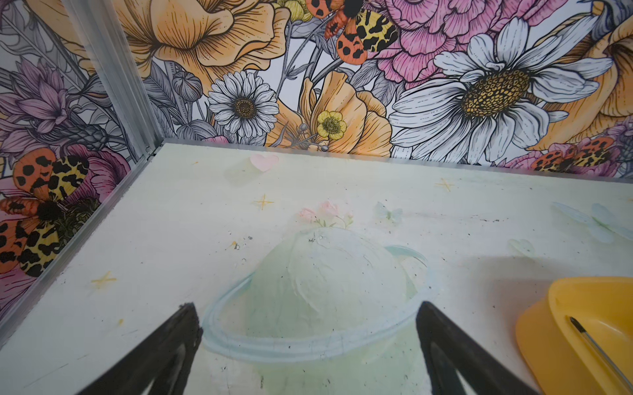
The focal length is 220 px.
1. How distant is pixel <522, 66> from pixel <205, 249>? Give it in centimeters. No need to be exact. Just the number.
55
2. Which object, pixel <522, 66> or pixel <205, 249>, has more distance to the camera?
pixel <522, 66>
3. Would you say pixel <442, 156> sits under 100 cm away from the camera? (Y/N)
Y
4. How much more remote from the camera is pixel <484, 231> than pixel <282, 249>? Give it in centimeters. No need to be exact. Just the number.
5
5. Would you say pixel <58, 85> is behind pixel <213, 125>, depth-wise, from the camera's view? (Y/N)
N
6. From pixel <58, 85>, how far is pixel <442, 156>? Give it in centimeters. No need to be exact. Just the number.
63
